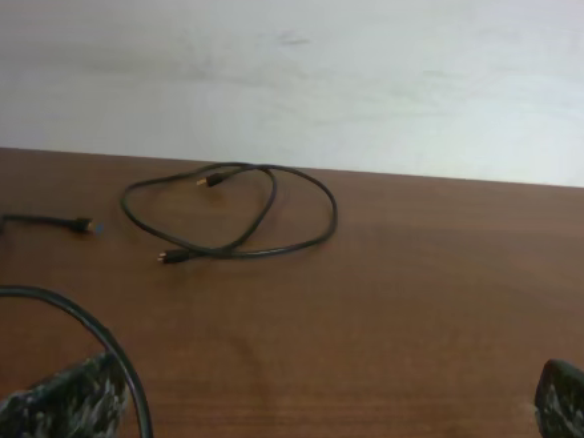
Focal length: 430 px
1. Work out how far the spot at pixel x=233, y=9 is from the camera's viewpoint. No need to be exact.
0.54 m
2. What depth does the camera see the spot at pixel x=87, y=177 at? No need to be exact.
0.58 m
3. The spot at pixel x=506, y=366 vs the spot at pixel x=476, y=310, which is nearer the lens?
The spot at pixel x=506, y=366
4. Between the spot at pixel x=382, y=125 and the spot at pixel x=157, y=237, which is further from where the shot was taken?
The spot at pixel x=382, y=125
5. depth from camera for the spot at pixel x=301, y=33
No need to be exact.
0.55 m
